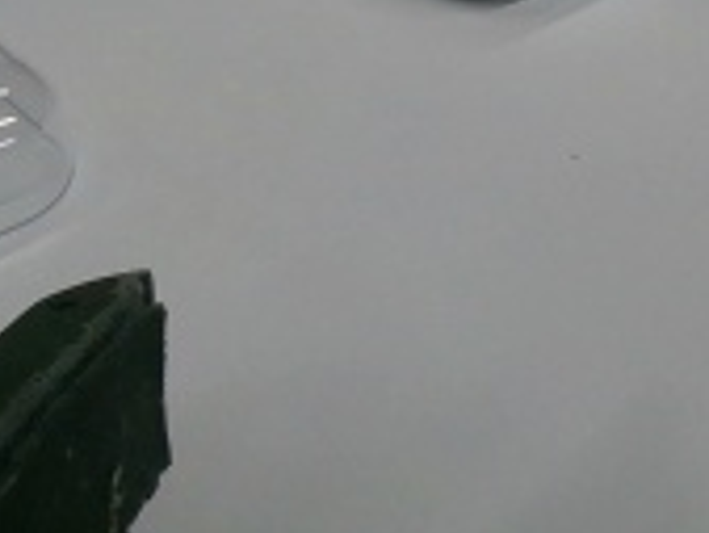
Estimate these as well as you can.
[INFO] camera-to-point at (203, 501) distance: 17.5 cm
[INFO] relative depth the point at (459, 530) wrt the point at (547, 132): -8.8 cm
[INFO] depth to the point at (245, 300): 21.0 cm
